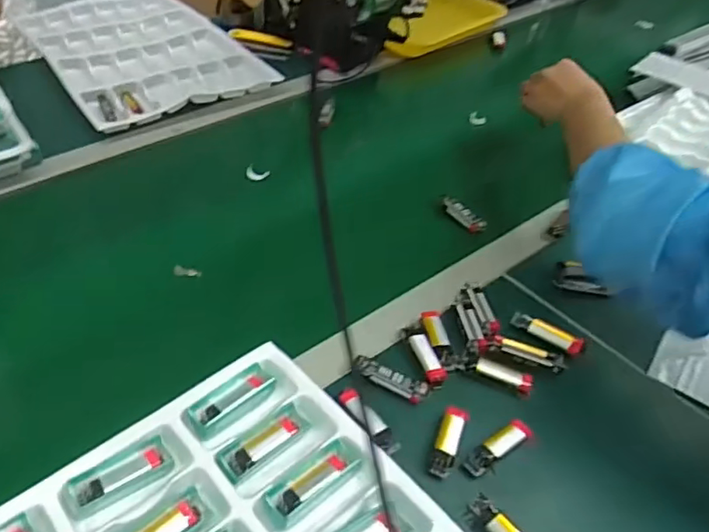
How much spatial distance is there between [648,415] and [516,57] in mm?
945

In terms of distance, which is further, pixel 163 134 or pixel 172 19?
pixel 172 19

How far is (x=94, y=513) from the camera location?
405mm

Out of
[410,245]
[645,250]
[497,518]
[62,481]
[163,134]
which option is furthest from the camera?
[410,245]

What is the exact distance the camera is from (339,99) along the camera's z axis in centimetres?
106.7

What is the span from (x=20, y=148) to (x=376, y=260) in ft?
1.702

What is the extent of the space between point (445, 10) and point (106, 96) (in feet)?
2.235

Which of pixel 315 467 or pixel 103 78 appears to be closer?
pixel 315 467

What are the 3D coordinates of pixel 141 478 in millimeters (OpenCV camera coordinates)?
(-169, 168, 428)

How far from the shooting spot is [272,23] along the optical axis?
101.7cm

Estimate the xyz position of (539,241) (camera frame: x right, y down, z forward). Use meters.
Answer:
(0.208, -0.029, 0.736)

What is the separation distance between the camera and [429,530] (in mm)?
442

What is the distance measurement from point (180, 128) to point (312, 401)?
18.98 inches

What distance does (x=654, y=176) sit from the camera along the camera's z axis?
21.80 inches

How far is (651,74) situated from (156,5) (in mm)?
848

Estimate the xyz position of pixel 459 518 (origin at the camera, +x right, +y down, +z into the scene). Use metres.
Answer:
(0.077, 0.199, 0.477)

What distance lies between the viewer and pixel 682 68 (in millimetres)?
973

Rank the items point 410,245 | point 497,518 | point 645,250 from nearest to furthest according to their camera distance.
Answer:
point 497,518 < point 645,250 < point 410,245

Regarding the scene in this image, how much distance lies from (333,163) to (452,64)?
349 mm

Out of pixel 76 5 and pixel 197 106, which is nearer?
pixel 197 106

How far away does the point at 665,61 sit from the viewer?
991mm

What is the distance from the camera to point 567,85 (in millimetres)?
752

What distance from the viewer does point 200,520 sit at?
413 mm
